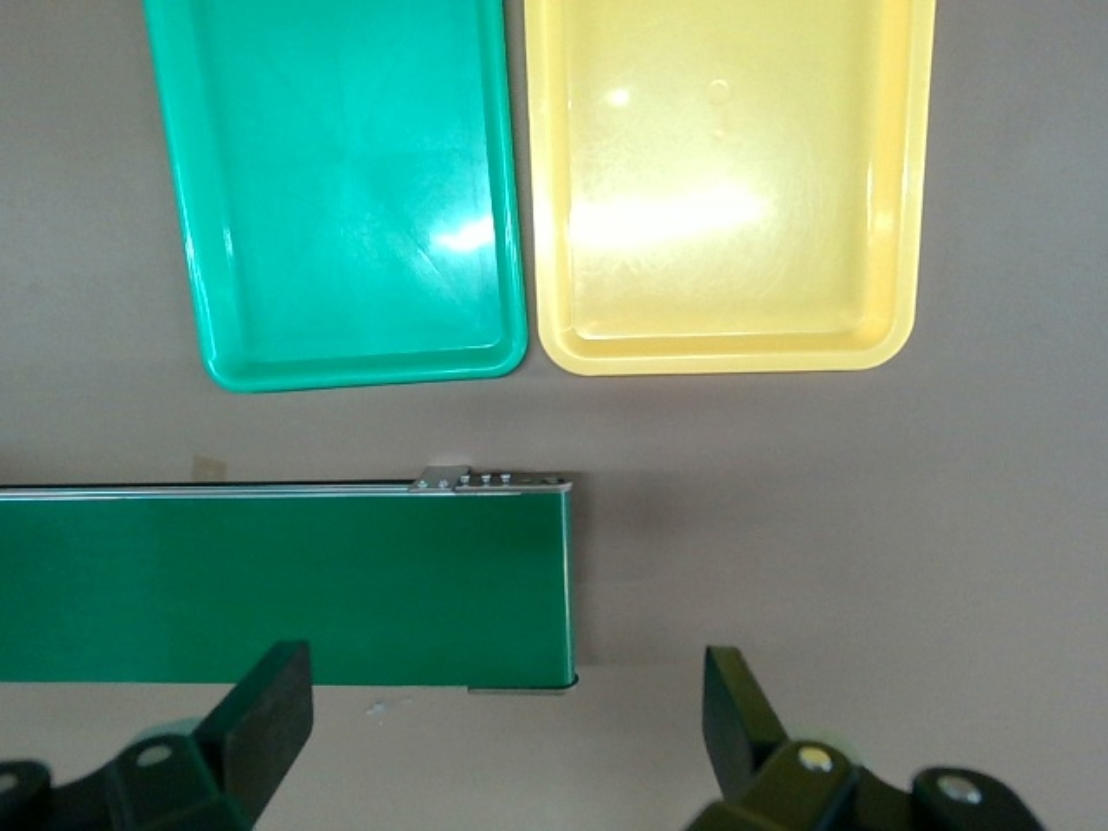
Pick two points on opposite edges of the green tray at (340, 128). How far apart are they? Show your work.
Real span: about 24.9 cm
Opposite edges: (179, 199), (512, 174)
Span in the image = sqrt((512 - 179)^2 + (199 - 174)^2) = 334 px
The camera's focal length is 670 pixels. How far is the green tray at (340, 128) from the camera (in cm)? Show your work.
Distance from the camera = focal length * real span / span in the image = 670 * 24.9 / 334 = 49.9 cm
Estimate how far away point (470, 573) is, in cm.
48.1
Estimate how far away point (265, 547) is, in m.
0.489
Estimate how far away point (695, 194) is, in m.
0.486
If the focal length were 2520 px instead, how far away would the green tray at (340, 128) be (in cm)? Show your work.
Distance from the camera = focal length * real span / span in the image = 2520 * 24.9 / 334 = 187.9 cm
